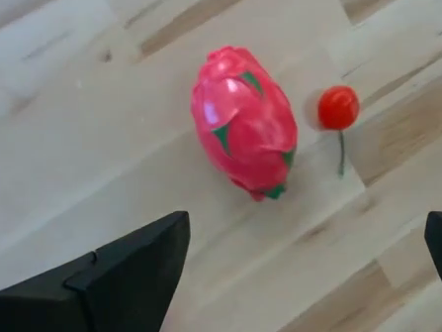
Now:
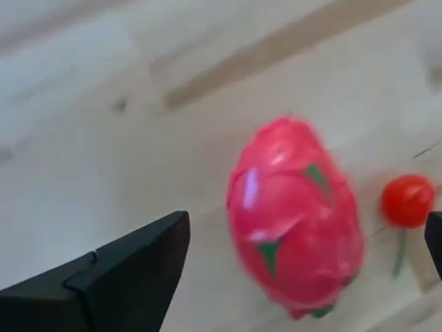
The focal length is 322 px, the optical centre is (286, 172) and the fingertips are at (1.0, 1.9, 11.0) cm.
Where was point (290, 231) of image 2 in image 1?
[236, 117]
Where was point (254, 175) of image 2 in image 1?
[206, 83]
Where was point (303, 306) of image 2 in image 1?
[258, 184]
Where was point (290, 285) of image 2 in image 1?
[243, 160]
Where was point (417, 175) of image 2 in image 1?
[342, 86]
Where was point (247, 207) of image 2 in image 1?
[204, 106]
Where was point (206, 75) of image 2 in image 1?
[168, 26]
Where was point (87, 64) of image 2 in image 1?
[76, 27]
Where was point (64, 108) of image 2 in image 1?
[64, 63]
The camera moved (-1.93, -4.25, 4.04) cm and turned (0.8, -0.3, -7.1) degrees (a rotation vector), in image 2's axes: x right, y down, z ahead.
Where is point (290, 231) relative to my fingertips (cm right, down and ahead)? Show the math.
Same point in image 1: (236, 117)
Lens distortion: small
Corrected for the turn = (236, 117) rotated by (-0.8, 0.3, 7.1) degrees = (245, 116)
Shift in y = 116 - 231 = -115 px
Pixels from centre = 116 - 172 = -56 px
Depth = (focal length * move down - pixels from centre * move ahead) / shift = (322 * (-4.25) - (-56) * 4.04) / (-115) = (-1368.5 - (-226.24)) / (-115) = -1142.26 / (-115) = 9.9 cm
Right of the camera = (x - centre x) * depth / focal length = (290 - 286) * 9.9 / 322 = 0.1 cm
Down from the camera = (y - centre y) * depth / focal length = (231 - 172) * 9.9 / 322 = 1.8 cm
Offset = (right, down, depth) - fingertips = (0.1, 1.8, 9.9) - (1.0, 1.9, 11.0) = (-0.9, -0.1, -1.1) cm
If I closed now, would that point be between the fingertips? yes
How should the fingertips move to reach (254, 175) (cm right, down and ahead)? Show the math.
Same point in image 1: (206, 83)
Lens distortion: small
Corrected for the turn = (206, 83) rotated by (-0.8, 0.3, 7.1) degrees = (219, 79)
Shift in y = 79 - 175 = -96 px
Pixels from centre = 79 - 172 = -93 px
Depth = (focal length * move down - pixels from centre * move ahead) / shift = (322 * (-4.25) - (-93) * 4.04) / (-96) = (-1368.5 - (-375.72)) / (-96) = -992.78 / (-96) = 10.3 cm
Right of the camera = (x - centre x) * depth / focal length = (254 - 286) * 10.3 / 322 = -1.0 cm
Down from the camera = (y - centre y) * depth / focal length = (175 - 172) * 10.3 / 322 = 0.1 cm
Offset = (right, down, depth) - fingertips = (-1.0, 0.1, 10.3) - (1.0, 1.9, 11.0) = (-2.0, -1.8, -0.7) cm
If I closed now, would that point be between the fingertips? no
